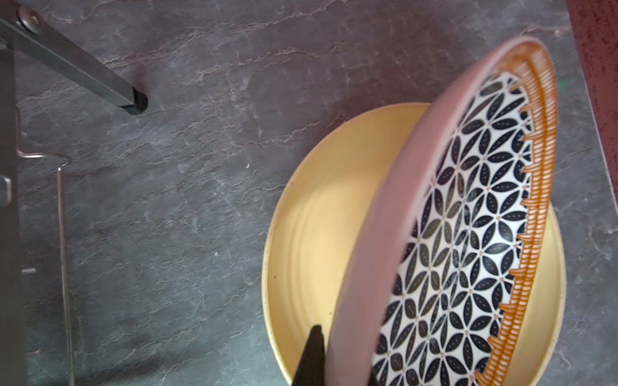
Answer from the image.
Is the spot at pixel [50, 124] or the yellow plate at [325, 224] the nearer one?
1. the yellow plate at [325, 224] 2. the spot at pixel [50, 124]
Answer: 1.
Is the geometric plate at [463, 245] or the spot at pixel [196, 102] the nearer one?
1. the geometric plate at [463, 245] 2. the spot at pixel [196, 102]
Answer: 1.
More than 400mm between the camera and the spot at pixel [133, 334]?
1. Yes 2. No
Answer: 2.
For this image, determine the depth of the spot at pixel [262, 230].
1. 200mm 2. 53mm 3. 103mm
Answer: 1.
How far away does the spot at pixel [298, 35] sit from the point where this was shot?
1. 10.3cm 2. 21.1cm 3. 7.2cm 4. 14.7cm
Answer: 2.
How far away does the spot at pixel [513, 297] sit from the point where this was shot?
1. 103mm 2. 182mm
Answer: 2.
